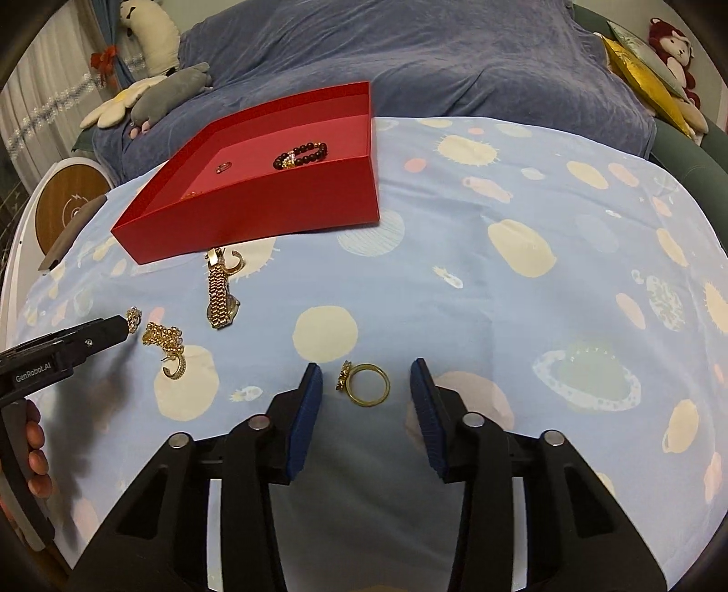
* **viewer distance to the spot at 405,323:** 142 millimetres.
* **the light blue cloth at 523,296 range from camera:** 139 millimetres.
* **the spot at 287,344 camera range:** 143 millimetres.
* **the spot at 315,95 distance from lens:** 293 millimetres.
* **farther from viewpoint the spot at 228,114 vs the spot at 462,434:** The spot at 228,114.
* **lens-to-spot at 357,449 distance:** 108 millimetres.
